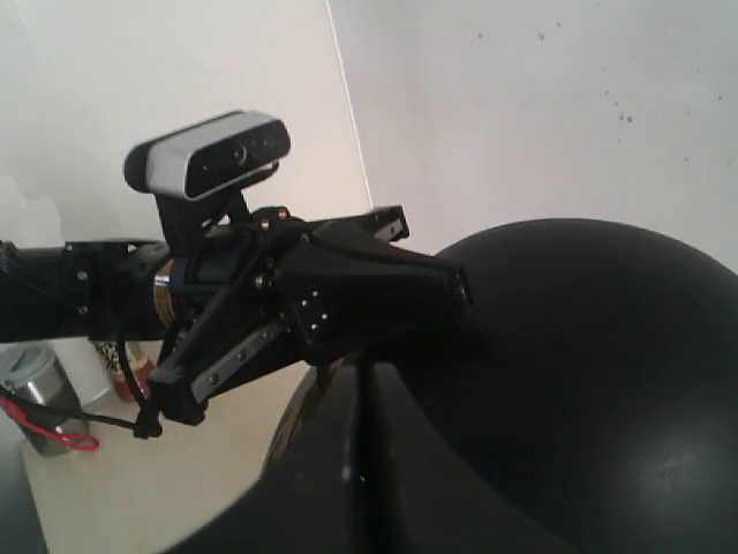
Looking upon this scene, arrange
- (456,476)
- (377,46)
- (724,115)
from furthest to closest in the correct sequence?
(377,46), (724,115), (456,476)

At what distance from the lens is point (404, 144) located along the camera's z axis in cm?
102.8

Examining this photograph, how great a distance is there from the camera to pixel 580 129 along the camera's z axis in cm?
71.3

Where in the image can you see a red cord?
(52, 433)

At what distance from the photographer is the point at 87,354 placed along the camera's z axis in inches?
38.15

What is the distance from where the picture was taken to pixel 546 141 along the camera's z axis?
766 millimetres

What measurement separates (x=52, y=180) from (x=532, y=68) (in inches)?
26.67

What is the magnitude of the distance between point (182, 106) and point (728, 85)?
0.73 metres

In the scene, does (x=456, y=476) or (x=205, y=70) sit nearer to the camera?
(x=456, y=476)

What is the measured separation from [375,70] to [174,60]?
1.092 feet

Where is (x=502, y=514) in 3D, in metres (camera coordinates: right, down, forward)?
(0.016, 0.031, 0.068)

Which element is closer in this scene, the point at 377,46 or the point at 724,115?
the point at 724,115

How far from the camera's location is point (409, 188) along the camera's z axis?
3.531 feet

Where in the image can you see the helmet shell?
(577,382)

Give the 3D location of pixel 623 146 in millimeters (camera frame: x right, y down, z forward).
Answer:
(302, -128, 676)

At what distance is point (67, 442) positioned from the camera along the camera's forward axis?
0.88 metres

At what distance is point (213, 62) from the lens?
0.92 metres

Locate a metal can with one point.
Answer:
[29, 382]

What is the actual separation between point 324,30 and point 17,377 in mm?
756

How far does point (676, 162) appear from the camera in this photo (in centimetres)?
63.2
